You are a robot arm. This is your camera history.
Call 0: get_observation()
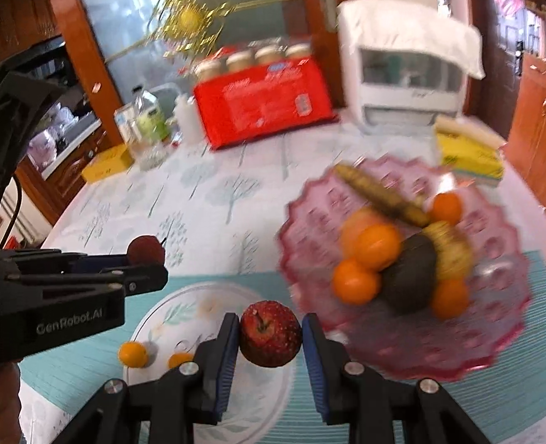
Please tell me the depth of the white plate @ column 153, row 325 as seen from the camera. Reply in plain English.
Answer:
Its depth is about 26.7cm.
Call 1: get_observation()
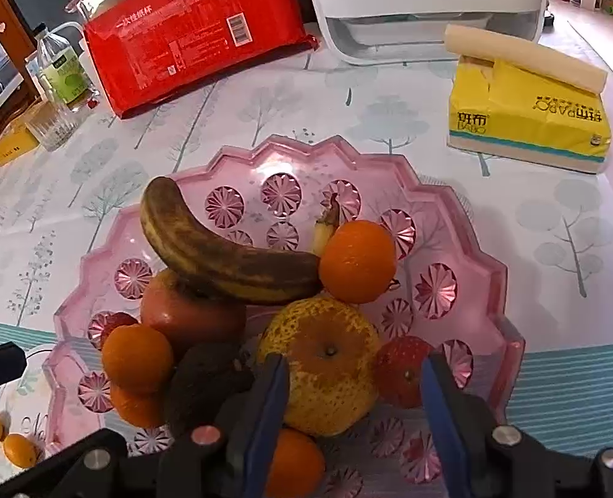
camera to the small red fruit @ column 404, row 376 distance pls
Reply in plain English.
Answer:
It's about 15.0cm away.
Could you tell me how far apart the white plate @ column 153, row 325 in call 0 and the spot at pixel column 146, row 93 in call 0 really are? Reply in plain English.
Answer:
Straight line: 59.7cm.
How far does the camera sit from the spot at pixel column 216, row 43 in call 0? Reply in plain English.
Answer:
About 54.2cm from the camera.
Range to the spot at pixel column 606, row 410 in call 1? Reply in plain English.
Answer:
The spot at pixel column 606, row 410 in call 1 sits about 15.4cm away.
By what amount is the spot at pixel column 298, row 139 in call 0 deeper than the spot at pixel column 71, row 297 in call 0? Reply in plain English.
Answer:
I'd say 44.5cm.
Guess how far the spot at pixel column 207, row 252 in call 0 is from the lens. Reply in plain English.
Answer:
The spot at pixel column 207, row 252 in call 0 sits about 33.6cm away.
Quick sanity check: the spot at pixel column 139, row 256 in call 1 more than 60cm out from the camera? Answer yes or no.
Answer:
No
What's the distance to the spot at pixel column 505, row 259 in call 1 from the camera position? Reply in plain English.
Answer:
The spot at pixel column 505, row 259 in call 1 sits about 22.8cm away.
